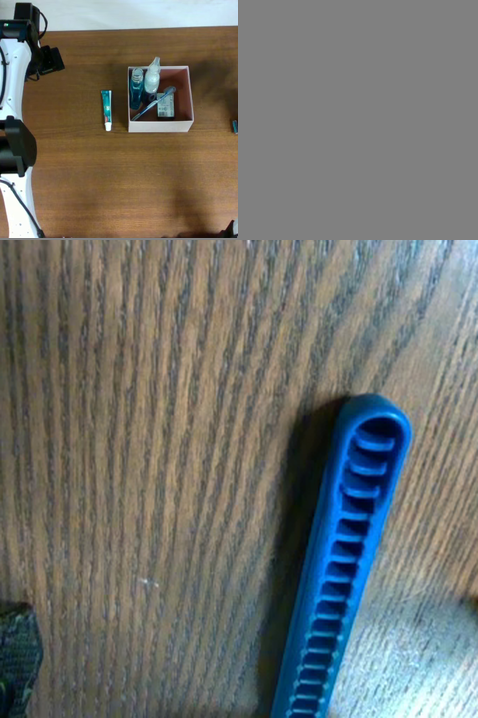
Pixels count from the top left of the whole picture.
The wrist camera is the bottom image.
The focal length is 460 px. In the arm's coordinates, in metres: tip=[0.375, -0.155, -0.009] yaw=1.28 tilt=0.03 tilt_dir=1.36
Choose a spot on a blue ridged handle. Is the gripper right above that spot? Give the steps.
Blue ridged handle: at (345, 550)
Spot straight below the gripper: (255, 620)
Error right in the picture ≈ 0.016 m
Error up in the picture ≈ 0.025 m
Picture right, in the arm's axes = (cos(yaw), sin(yaw)) = (cos(1.28), sin(1.28)) = (0.287, 0.958)
Picture up, in the arm's axes = (-sin(yaw), cos(yaw)) = (-0.958, 0.287)
Move = error right × picture right + error up × picture up = 0.016 × (0.287, 0.958) + 0.025 × (-0.958, 0.287) = (-0.019, 0.023) m
Target = tip + move = (0.375, -0.155) + (-0.019, 0.023) = (0.356, -0.132) m
Distance to move = √((-0.019)² + 0.023²) = 0.030 m
Lined up (within 0.02 m)? 0.030 ≥ 0.02, so no
